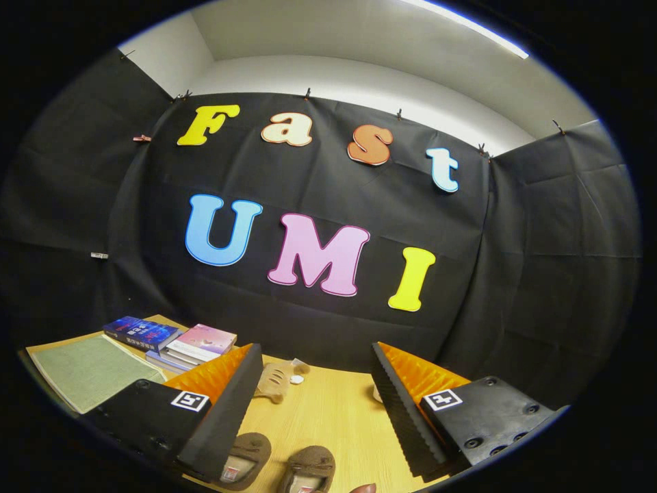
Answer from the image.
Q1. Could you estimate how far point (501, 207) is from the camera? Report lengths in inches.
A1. 34.8

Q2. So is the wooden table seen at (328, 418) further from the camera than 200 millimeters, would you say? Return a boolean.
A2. true

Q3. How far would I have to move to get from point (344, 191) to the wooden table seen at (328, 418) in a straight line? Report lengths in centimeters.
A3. 90.1

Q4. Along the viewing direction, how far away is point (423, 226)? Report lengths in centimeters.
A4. 91.1

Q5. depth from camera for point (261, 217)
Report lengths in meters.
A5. 0.855

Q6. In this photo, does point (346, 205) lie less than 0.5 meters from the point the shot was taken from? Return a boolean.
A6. false

